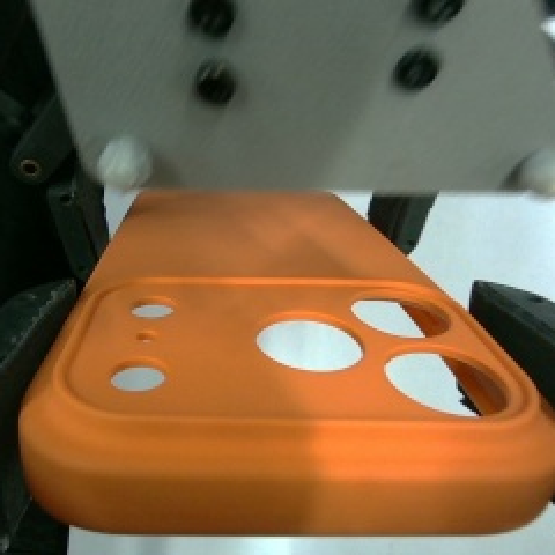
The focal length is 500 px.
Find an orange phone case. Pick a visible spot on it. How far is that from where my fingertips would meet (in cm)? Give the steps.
Where the fingertips would meet: pixel (265, 306), depth ≈ 11.2 cm
Orange phone case: pixel (253, 447), depth ≈ 5.7 cm
Forward = object depth − fingertip depth = 5.7 − 11.2 = -5.5 cm
Right of the fingertips ≈ -0.6 cm
Down from the fingertips ≈ 1.3 cm
Total distance = √(forward² + right² + down²) = √((-5.5)² + (-0.6)² + 1.3²) = 5.7 cm
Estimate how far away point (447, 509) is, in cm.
5.9
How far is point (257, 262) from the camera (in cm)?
10.0
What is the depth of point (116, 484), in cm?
5.6
